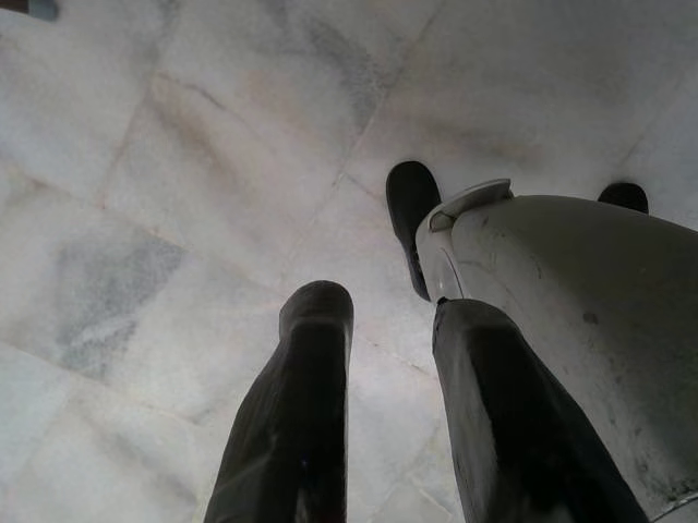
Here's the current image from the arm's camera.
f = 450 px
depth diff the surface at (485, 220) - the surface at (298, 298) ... 10.2 cm.
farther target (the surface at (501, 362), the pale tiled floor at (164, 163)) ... The pale tiled floor at (164, 163).
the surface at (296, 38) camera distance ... 57.4 cm.
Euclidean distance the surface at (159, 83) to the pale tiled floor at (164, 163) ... 10.7 cm.
